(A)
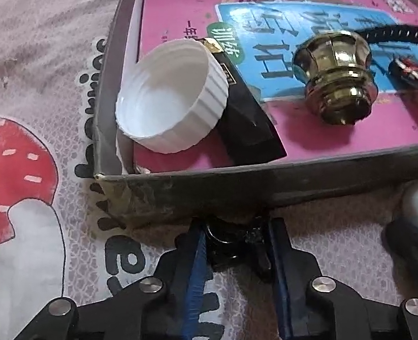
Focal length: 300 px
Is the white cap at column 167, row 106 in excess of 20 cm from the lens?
no

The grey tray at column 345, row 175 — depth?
11.2 cm

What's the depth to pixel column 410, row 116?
15.1 cm

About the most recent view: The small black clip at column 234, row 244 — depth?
11.3 cm

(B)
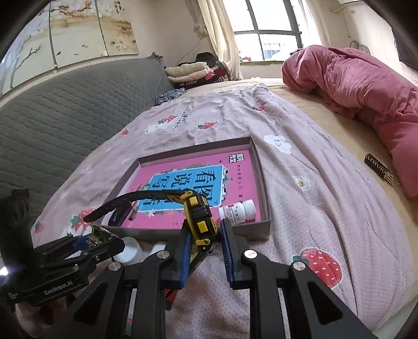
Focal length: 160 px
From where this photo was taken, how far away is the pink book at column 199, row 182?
29.9 cm

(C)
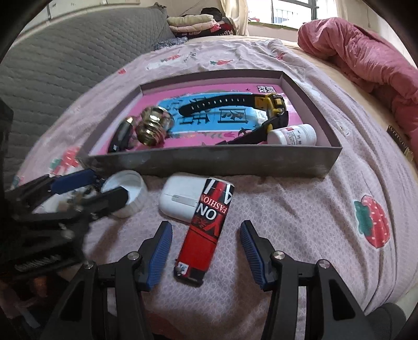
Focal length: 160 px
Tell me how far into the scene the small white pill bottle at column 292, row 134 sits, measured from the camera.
12.2 cm

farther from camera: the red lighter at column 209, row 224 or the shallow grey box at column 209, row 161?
the shallow grey box

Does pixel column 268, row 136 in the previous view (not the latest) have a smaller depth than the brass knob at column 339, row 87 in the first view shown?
no

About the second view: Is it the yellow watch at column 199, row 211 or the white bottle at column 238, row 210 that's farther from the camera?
the white bottle

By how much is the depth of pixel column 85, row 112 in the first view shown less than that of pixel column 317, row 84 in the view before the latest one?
36.8 cm

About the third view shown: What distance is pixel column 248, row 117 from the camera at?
18.8 cm

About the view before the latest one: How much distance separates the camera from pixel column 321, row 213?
19.2 cm

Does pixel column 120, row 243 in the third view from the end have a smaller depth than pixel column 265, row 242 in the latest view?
no

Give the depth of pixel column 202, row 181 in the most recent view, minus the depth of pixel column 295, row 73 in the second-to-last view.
-49.8 cm

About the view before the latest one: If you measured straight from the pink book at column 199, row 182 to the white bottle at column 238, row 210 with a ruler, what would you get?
12.3 cm

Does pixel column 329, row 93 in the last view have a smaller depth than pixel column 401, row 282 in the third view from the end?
no

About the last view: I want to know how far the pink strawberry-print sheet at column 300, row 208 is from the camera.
12.0 cm

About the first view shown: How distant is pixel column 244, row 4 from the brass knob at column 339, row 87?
13.6 cm

